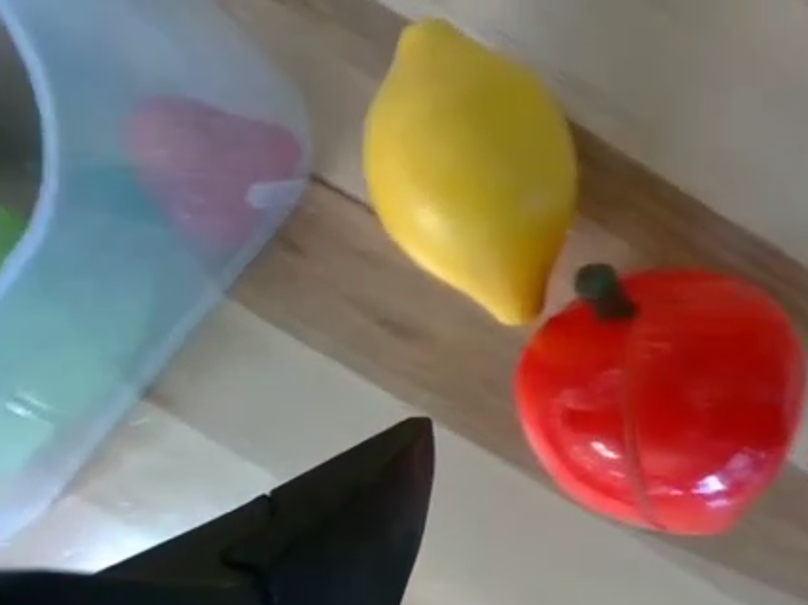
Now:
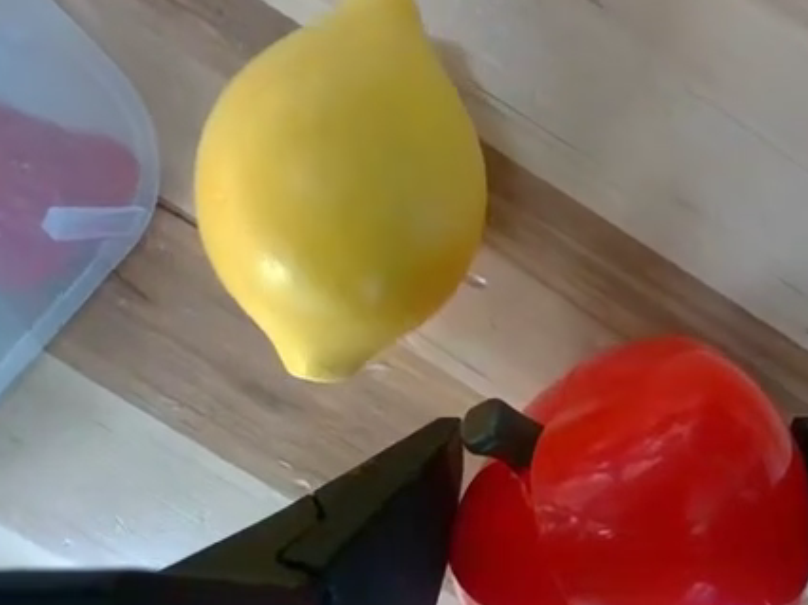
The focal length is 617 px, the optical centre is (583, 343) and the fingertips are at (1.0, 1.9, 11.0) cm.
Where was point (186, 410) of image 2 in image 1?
[335, 341]
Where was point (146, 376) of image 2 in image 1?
[303, 314]
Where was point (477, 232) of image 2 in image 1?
[571, 197]
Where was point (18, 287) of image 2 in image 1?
[210, 242]
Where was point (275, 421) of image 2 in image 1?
[406, 349]
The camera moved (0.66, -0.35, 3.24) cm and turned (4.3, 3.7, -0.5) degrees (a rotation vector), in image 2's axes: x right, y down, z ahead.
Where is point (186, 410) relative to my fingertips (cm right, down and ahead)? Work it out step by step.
In image 1: (335, 341)
Lens distortion: small
Without the rotation = (335, 341) rotated by (-4.3, -3.7, 0.5) degrees = (287, 386)
Disparity in x = 287 - 186 = 101 px
Pixels from centre = 287 - 583 = -296 px
Depth = (focal length × move right - pixels from centre × move ahead) / disparity = (617 × 0.66 - (-296) × 3.24) / 101 = (407.22 - (-959.04)) / 101 = 1366.26 / 101 = 13.5 cm
Right of the camera = (x - centre x) × depth / focal length = (186 - 583) × 13.5 / 617 = -8.7 cm
Down from the camera = (y - centre y) × depth / focal length = (410 - 343) × 13.5 / 617 = 1.5 cm
Offset = (right, down, depth) - fingertips = (-8.7, 1.5, 13.5) - (1.0, 1.9, 11.0) = (-9.7, -0.4, 2.5) cm
Is that point where the fingertips would close? no
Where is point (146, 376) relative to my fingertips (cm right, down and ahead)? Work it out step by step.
In image 1: (303, 314)
Lens distortion: small
Without the rotation = (303, 314) rotated by (-4.3, -3.7, 0.5) degrees = (254, 357)
Disparity in x = 254 - 146 = 108 px
Pixels from centre = 254 - 583 = -329 px
Depth = (focal length × move right - pixels from centre × move ahead) / disparity = (617 × 0.66 - (-329) × 3.24) / 108 = (407.22 - (-1065.96)) / 108 = 1473.18 / 108 = 13.6 cm
Right of the camera = (x - centre x) × depth / focal length = (146 - 583) × 13.6 / 617 = -9.6 cm
Down from the camera = (y - centre y) × depth / focal length = (376 - 343) × 13.6 / 617 = 0.7 cm
Offset = (right, down, depth) - fingertips = (-9.6, 0.7, 13.6) - (1.0, 1.9, 11.0) = (-10.6, -1.2, 2.6) cm
Is that point where the fingertips would close? no
